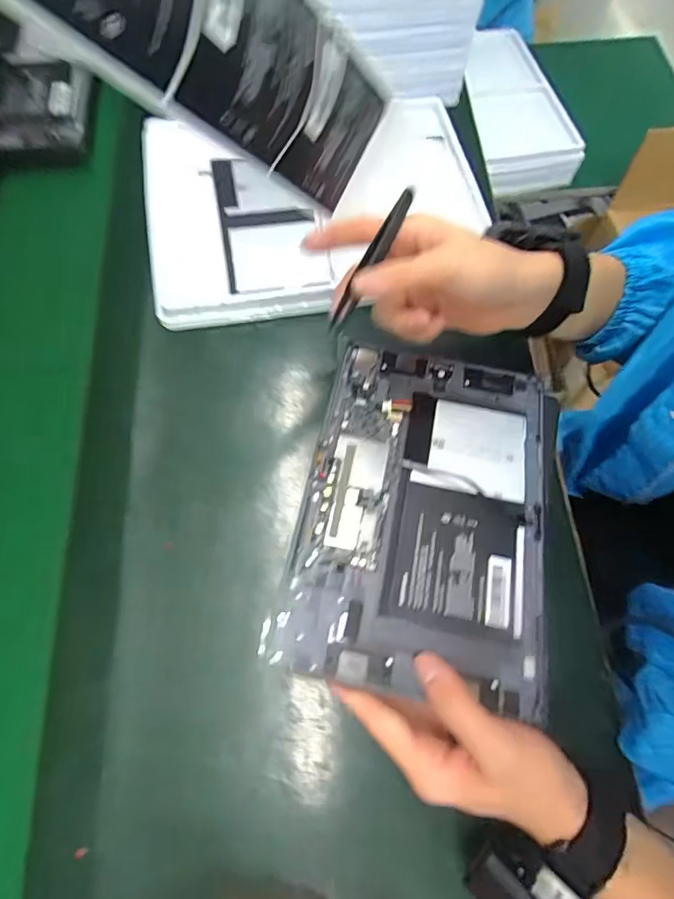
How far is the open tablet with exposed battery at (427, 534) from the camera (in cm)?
34.6
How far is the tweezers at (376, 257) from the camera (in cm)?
33.4
